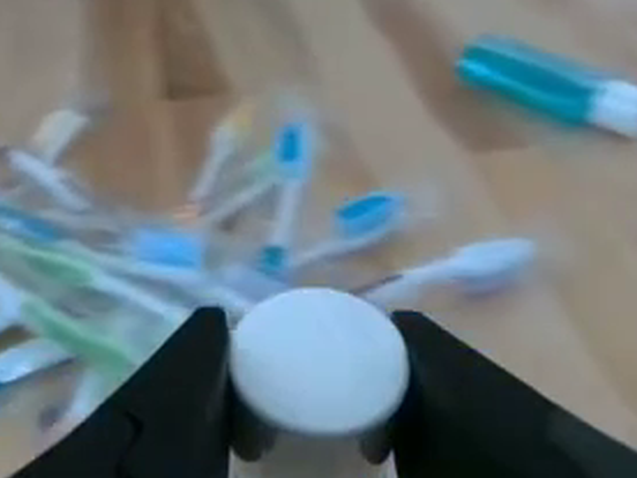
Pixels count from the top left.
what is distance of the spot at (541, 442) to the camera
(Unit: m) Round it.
About 0.07 m.
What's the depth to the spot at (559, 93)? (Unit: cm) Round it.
36 cm.
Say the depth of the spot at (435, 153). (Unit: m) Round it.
Close to 0.35 m.
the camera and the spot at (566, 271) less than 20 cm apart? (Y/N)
N
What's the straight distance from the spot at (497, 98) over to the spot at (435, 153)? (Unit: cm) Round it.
Best guess: 6 cm.
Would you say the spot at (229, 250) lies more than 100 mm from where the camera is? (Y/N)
Y
